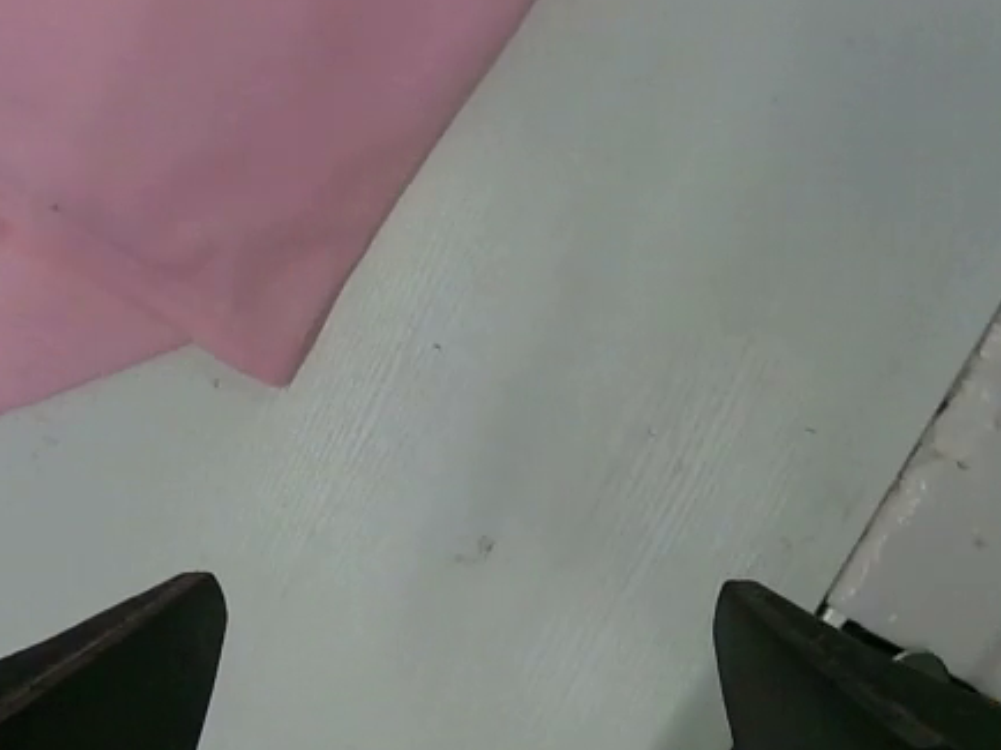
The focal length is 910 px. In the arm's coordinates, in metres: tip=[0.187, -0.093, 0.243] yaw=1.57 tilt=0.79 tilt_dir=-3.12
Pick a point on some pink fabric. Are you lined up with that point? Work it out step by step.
Pink fabric: at (107, 146)
Spot straight below the gripper: (499, 483)
Offset right in the picture ≈ -0.156 m
Offset up in the picture ≈ 0.133 m
Picture right, in the arm's axes = (cos(yaw), sin(yaw)) = (cos(1.57), sin(1.57)) = (0.001, 1.000)
Picture up, in the arm's axes = (-sin(yaw), cos(yaw)) = (-1.000, 0.001)
Move = offset right × picture right + offset up × picture up = -0.156 × (0.001, 1.000) + 0.133 × (-1.000, 0.001) = (-0.133, -0.156) m
Target = tip + move = (0.187, -0.093) + (-0.133, -0.156) = (0.054, -0.249) m
Length of the move = √((-0.133)² + (-0.156)²) = 0.205 m
Lined up (within 0.02 m)? 0.205 ≥ 0.02, so no
